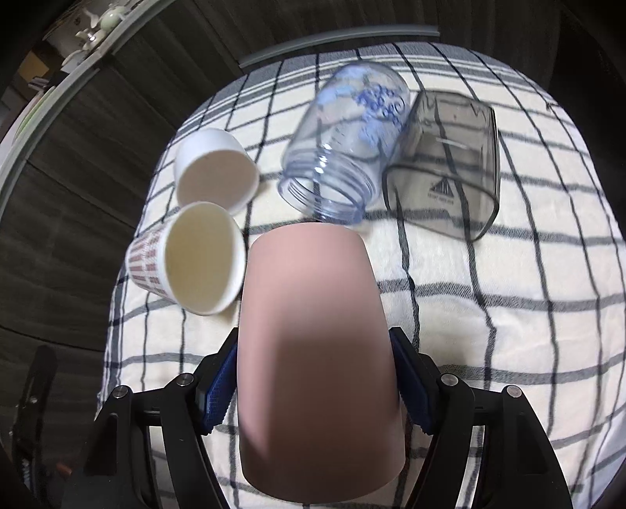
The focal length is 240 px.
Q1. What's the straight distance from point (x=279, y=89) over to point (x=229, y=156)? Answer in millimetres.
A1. 190

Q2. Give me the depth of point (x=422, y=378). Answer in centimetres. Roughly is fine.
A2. 7

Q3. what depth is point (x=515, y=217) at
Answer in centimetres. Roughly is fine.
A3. 13

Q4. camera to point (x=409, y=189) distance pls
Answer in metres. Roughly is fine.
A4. 0.12

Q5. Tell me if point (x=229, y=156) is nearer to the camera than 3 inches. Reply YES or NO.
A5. NO

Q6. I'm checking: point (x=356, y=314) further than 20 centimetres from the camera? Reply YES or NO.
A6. NO

